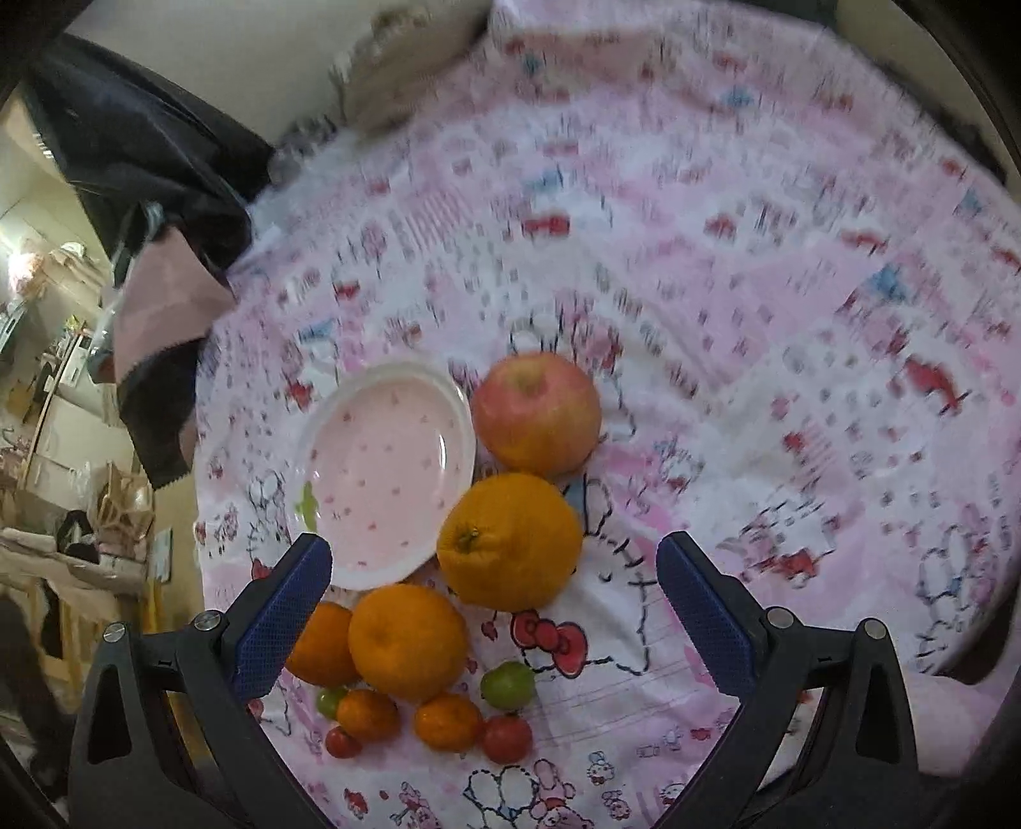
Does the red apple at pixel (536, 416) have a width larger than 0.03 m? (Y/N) Y
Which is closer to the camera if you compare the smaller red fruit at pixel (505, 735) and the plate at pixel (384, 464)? smaller red fruit
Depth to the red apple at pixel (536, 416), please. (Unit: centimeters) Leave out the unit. 22.4
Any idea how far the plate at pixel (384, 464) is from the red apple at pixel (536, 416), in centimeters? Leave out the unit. 16.8
